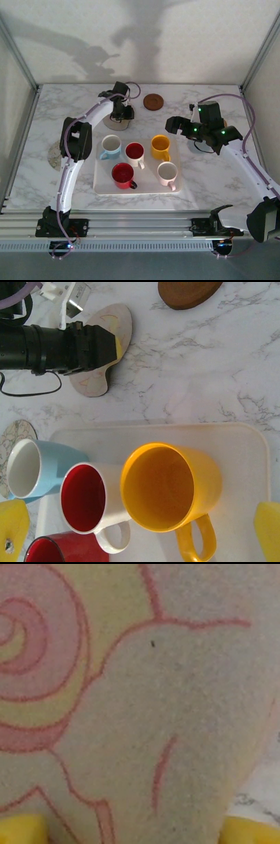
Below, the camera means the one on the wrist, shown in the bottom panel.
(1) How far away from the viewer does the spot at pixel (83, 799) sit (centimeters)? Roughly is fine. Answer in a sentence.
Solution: The range from the camera to the spot at pixel (83, 799) is 9 cm.
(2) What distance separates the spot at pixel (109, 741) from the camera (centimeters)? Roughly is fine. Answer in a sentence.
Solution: The camera is separated from the spot at pixel (109, 741) by 9 cm.
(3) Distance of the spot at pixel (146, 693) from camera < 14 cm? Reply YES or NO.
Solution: YES
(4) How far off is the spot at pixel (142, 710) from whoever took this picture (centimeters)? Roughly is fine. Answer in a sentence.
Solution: In camera coordinates, the spot at pixel (142, 710) has a depth of 9 cm.
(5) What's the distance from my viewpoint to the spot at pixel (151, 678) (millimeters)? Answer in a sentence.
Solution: Measured from the camera, the spot at pixel (151, 678) is 88 mm away.
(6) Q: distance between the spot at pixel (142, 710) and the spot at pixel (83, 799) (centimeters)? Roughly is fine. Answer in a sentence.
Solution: The distance separating the spot at pixel (142, 710) and the spot at pixel (83, 799) is roughly 2 cm.
